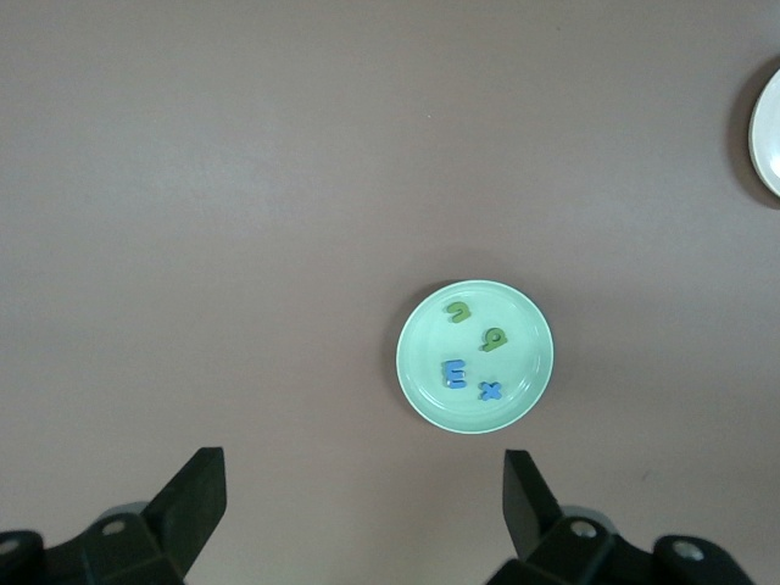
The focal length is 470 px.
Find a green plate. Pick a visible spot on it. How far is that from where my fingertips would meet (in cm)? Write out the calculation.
Where the fingertips would meet: at (364, 476), depth ≈ 16.4 cm
Green plate: at (480, 323), depth ≈ 61.1 cm
Ahead = object depth - fingertip depth = 61.1 - 16.4 = 44.7 cm
Right of the fingertips ≈ 12.2 cm
Down from the fingertips ≈ -2.9 cm
Distance = √(ahead² + right² + down²) = √(44.7² + 12.2² + (-2.9)²) = 46.4 cm
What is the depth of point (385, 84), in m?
0.568
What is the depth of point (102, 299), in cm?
58.7
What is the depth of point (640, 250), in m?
0.612
